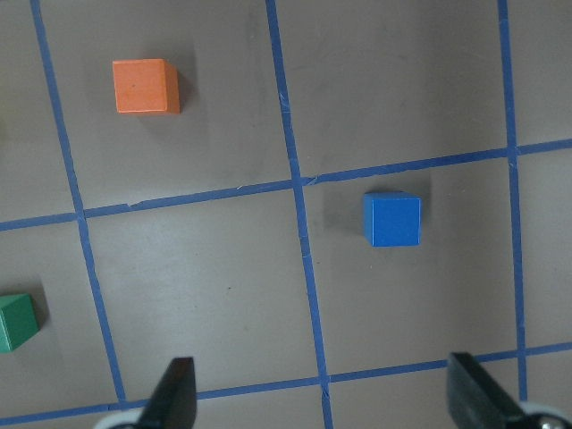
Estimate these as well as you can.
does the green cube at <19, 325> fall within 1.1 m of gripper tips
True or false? True.
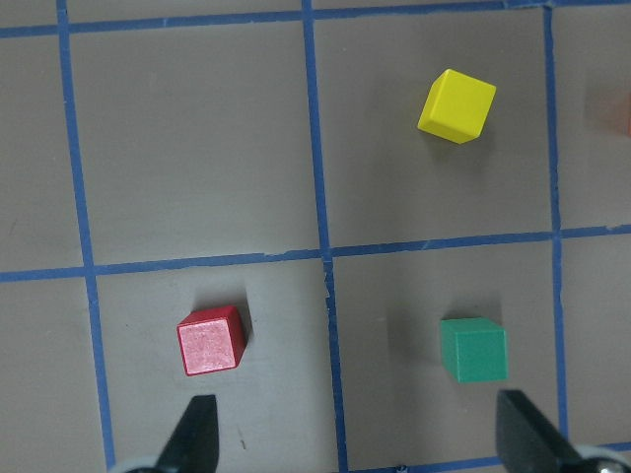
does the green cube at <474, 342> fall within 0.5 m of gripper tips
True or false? True.
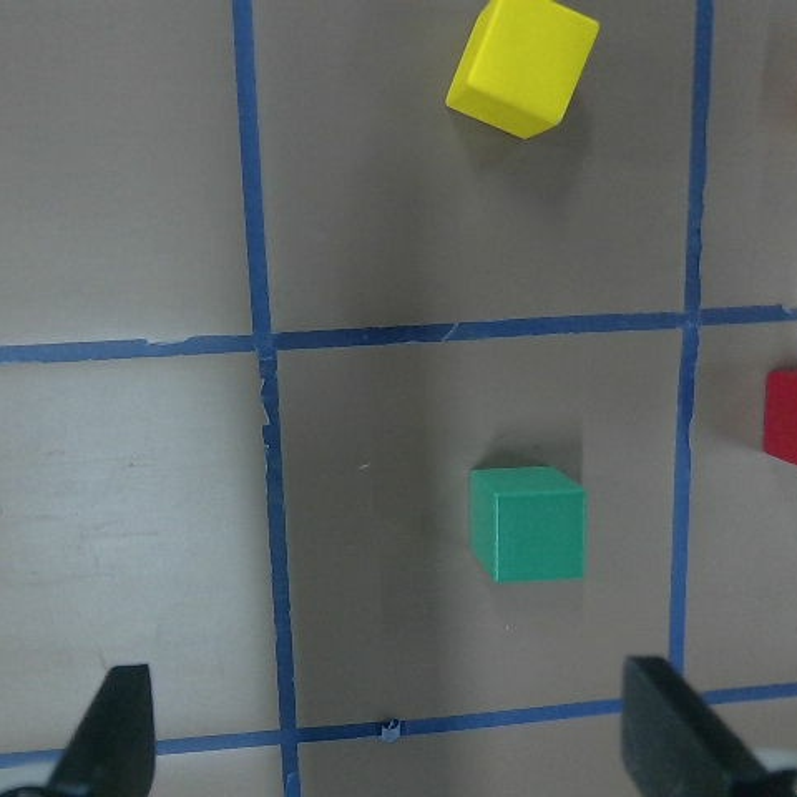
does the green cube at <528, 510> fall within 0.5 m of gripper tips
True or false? True.
